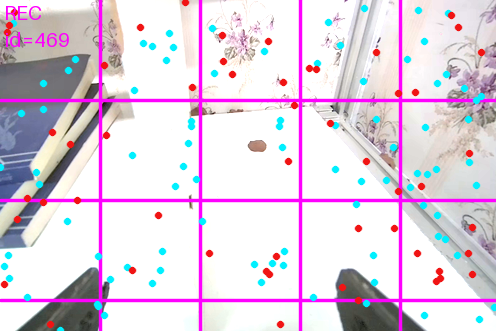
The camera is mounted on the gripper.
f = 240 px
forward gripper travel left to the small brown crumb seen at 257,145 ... 27.6 cm
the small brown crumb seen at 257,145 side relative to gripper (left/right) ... Right
